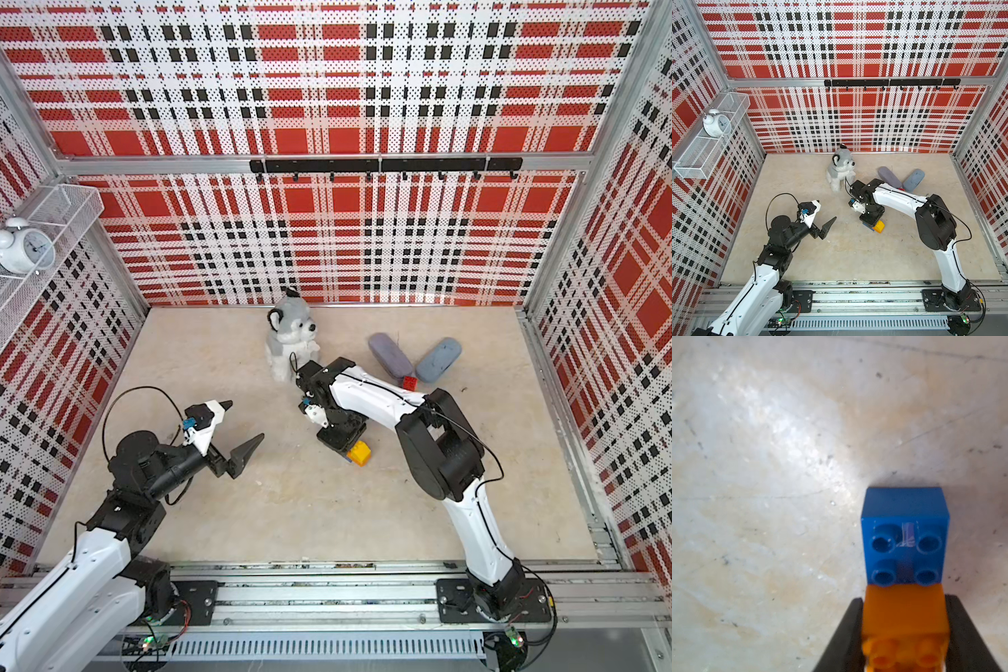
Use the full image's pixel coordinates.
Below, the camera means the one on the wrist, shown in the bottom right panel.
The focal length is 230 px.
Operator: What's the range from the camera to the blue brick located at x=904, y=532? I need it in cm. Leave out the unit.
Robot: 8.0
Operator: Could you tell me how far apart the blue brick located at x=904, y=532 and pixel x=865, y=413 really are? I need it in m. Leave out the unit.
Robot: 0.043
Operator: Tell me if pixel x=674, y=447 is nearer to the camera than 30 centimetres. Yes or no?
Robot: Yes.
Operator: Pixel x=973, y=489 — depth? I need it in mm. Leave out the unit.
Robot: 86
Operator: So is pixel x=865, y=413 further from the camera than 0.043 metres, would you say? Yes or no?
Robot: Yes.
